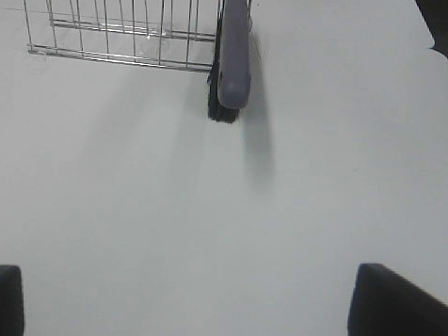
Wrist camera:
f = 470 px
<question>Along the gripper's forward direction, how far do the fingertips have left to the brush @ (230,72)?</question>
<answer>304 millimetres</answer>
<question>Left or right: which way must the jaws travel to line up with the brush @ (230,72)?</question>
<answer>right</answer>
